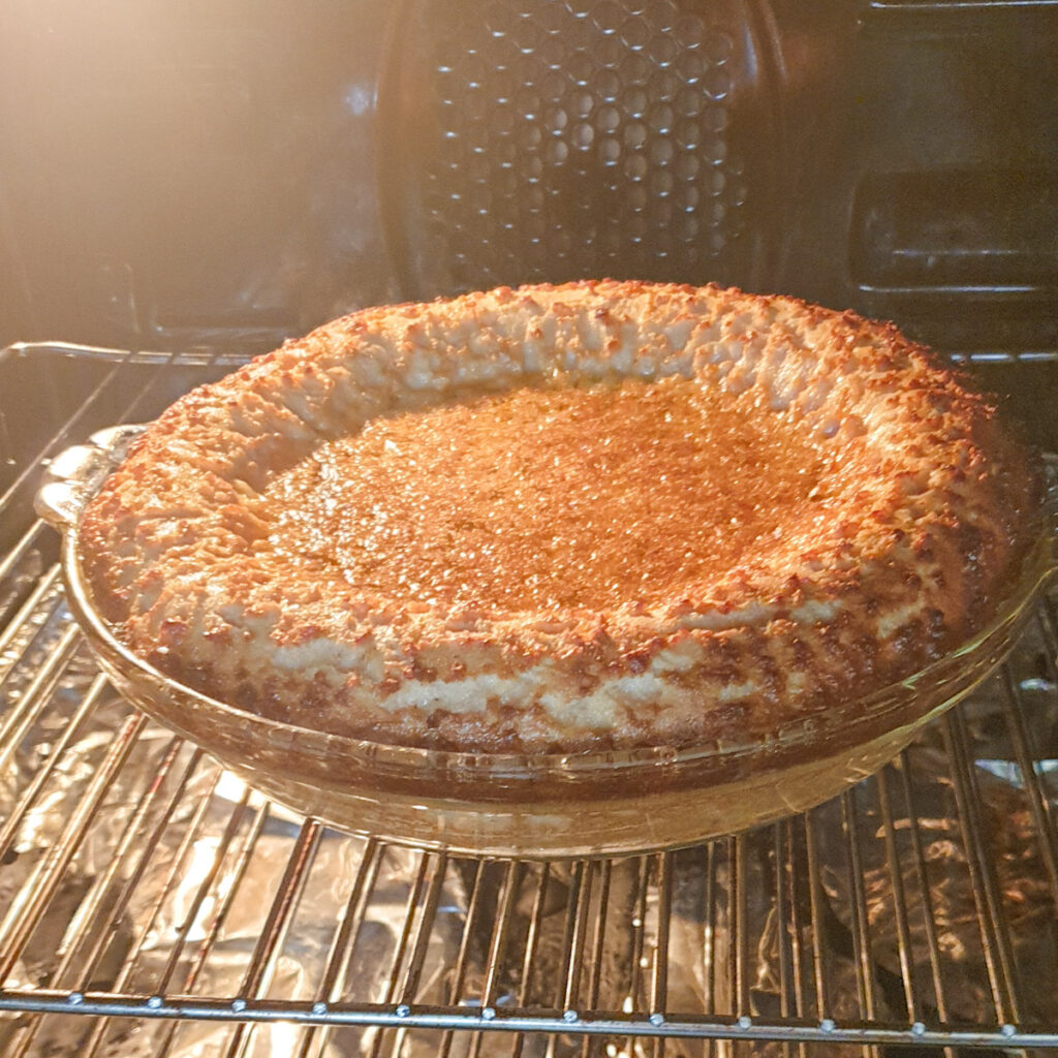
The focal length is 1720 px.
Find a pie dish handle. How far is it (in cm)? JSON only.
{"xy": [82, 475], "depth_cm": 47.8}
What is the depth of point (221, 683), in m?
0.396
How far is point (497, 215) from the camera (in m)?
0.562
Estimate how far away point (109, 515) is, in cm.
43.9
